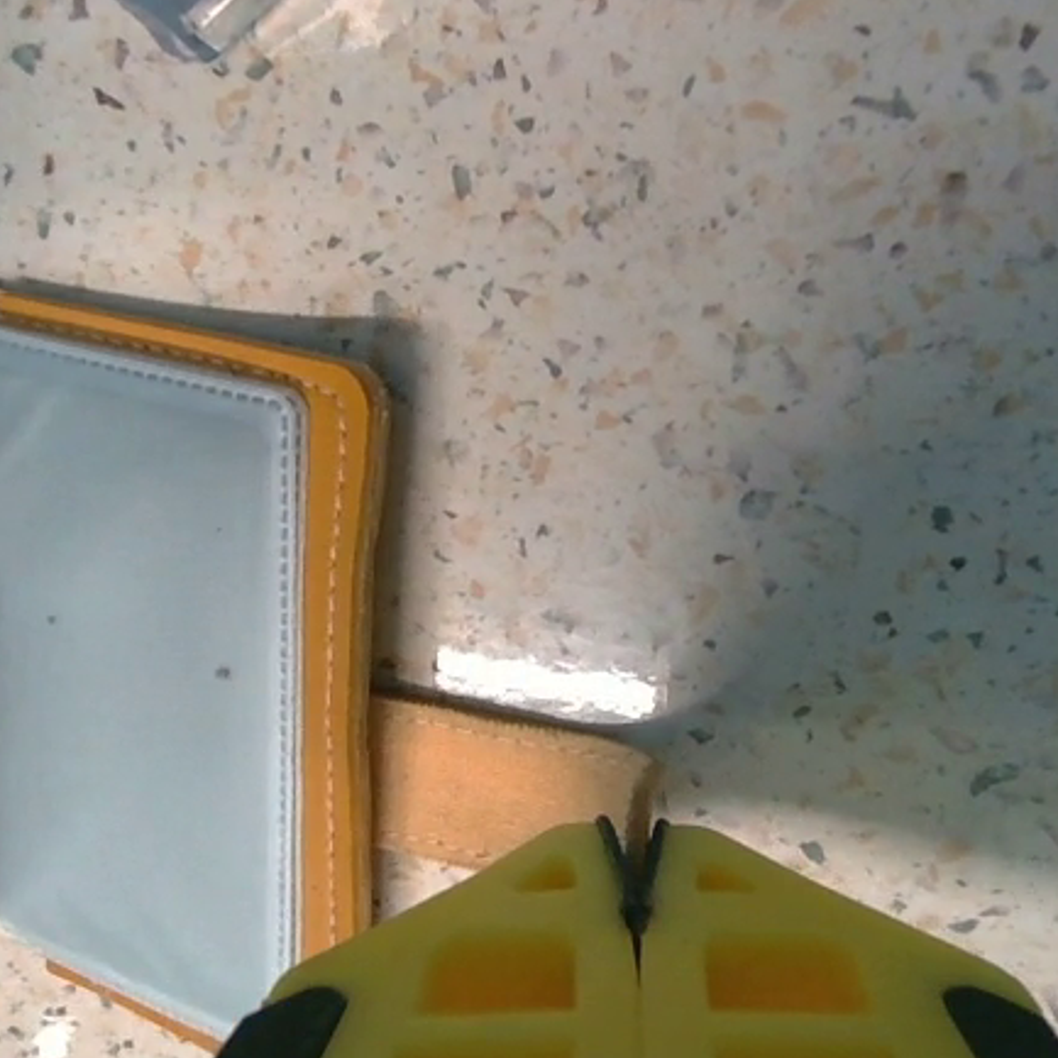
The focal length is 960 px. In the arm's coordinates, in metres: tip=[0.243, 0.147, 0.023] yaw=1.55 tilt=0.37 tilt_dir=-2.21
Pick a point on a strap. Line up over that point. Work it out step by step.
Strap: pixel (467, 785)
Where the gripper would land: (684, 796)
Offset right in the picture: about -0.026 m
Offset up in the picture: about -0.002 m
Picture right, in the arm's axes = (cos(yaw), sin(yaw)) = (cos(1.55), sin(1.55)) = (0.021, 1.000)
Picture up, in the arm's axes = (-sin(yaw), cos(yaw)) = (-1.000, 0.021)
Move = offset right * picture right + offset up * picture up = -0.026 * (0.021, 1.000) + (-0.002) * (-1.000, 0.021) = (0.001, -0.026) m
Target = tip + move = (0.243, 0.147) + (0.001, -0.026) = (0.244, 0.121) m
Length of the move = sqrt(0.001^2 + (-0.026)^2) = 0.026 m
Lined up to begin with (within 0.02 m)? 0.026 >= 0.02, so no
